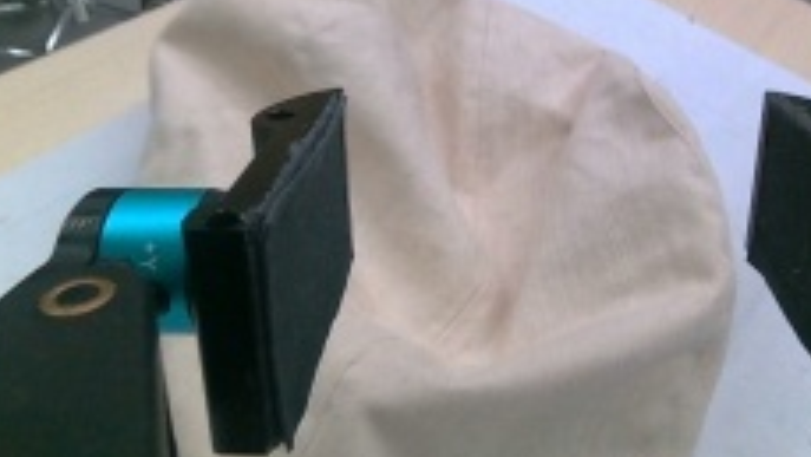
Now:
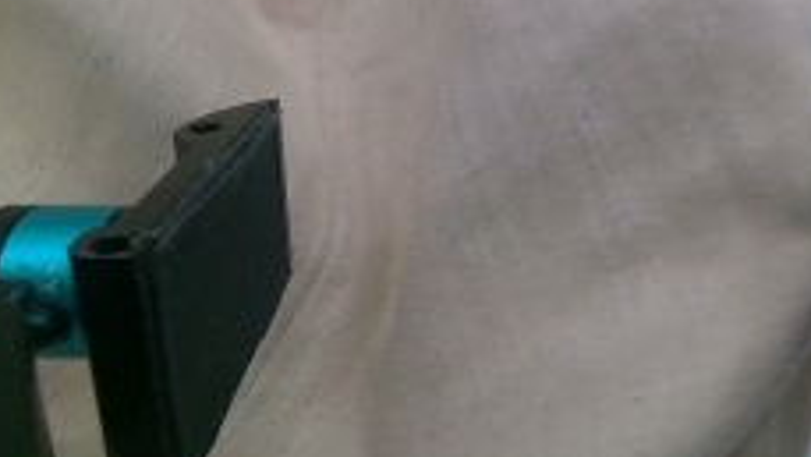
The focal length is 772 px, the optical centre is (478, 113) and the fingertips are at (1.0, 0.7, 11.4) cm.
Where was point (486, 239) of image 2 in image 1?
[561, 279]
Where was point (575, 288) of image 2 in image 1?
[599, 302]
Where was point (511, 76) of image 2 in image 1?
[581, 210]
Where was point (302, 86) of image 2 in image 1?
[466, 222]
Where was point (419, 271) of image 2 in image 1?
[528, 291]
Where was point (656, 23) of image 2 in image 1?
[645, 192]
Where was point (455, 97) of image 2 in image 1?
[554, 218]
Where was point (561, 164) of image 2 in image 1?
[598, 249]
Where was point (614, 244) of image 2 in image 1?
[619, 285]
